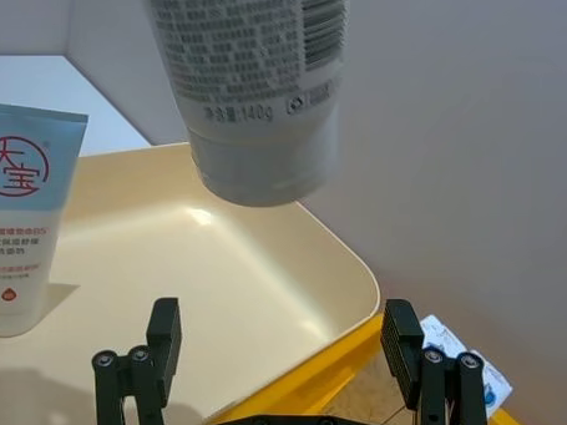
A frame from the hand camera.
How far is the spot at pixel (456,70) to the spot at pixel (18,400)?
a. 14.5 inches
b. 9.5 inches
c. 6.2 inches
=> a. 14.5 inches
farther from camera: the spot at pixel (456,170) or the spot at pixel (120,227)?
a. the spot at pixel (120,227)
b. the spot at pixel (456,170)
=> a. the spot at pixel (120,227)
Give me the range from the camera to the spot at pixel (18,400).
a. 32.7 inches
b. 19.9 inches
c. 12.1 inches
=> c. 12.1 inches
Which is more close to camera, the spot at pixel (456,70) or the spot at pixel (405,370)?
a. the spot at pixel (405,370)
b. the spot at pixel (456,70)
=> a. the spot at pixel (405,370)
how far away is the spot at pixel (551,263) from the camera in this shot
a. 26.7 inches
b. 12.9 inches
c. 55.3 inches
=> b. 12.9 inches
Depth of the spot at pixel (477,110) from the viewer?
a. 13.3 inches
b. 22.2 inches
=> a. 13.3 inches
